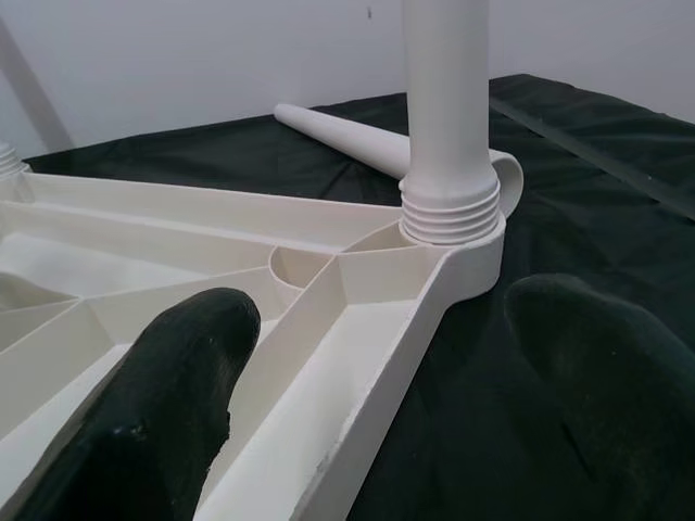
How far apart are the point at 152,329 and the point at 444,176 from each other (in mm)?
168

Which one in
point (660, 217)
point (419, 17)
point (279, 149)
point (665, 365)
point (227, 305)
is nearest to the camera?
point (665, 365)

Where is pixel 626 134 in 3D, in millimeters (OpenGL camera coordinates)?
(267, 116, -418)

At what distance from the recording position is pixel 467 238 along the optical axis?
21.9 centimetres

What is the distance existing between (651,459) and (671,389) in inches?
0.45

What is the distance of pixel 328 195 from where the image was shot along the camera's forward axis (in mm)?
399

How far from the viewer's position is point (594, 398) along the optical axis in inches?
2.95

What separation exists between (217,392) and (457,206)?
164 millimetres

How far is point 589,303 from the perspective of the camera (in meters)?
0.079

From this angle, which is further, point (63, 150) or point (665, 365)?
point (63, 150)

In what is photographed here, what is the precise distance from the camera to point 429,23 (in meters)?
0.182

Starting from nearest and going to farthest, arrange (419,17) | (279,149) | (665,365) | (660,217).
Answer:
(665,365) → (419,17) → (660,217) → (279,149)

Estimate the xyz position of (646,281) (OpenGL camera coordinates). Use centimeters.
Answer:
(16.5, -1.5, -24.0)

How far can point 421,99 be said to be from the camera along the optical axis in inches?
7.94

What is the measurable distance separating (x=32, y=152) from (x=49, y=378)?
1.580 ft

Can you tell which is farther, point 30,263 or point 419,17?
point 30,263

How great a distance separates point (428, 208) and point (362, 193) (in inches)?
7.15

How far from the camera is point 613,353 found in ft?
0.233

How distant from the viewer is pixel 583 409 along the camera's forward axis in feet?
0.255

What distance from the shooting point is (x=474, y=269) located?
0.748 ft

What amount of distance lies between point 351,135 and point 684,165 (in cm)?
27.8

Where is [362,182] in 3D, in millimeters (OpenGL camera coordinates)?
(14, 68, -415)

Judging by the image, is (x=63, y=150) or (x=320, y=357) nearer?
(x=320, y=357)
